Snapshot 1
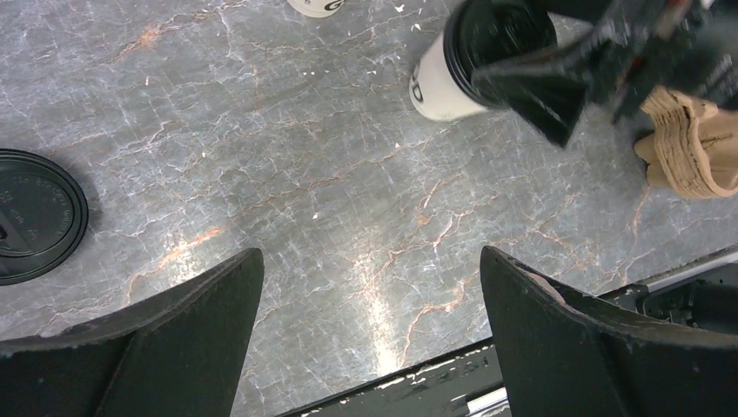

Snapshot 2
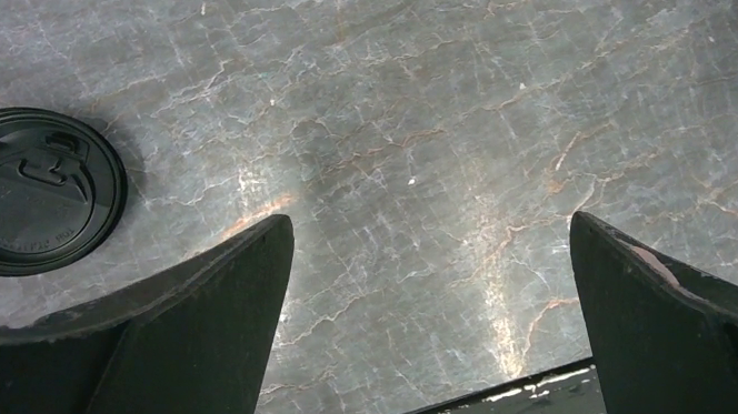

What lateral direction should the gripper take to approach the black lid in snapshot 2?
left
